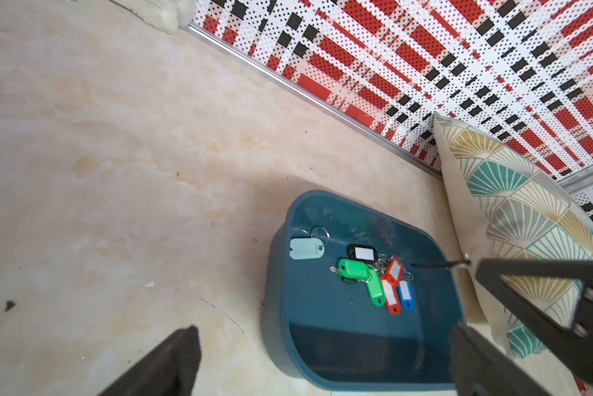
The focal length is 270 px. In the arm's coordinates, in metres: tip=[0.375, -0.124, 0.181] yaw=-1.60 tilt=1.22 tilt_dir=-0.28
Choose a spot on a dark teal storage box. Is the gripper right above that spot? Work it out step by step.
Dark teal storage box: at (336, 341)
Spot straight below the gripper: (193, 384)
Gap right in the image ≈ 0.134 m
Gap up in the image ≈ 0.041 m
Image right, in the arm's axes = (cos(yaw), sin(yaw)) = (cos(-1.60), sin(-1.60)) = (-0.029, -1.000)
Image up, in the arm's axes = (-sin(yaw), cos(yaw)) = (1.000, -0.029)
Move = gap right · image right + gap up · image up = 0.134 · (-0.029, -1.000) + 0.041 · (1.000, -0.029) = (0.037, -0.135) m
Goal = tip + move = (0.375, -0.124) + (0.037, -0.135) = (0.412, -0.259) m
Distance to move = √(0.037² + (-0.135)²) = 0.140 m
Lined up (within 0.02 m)? 0.140 ≥ 0.02, so no
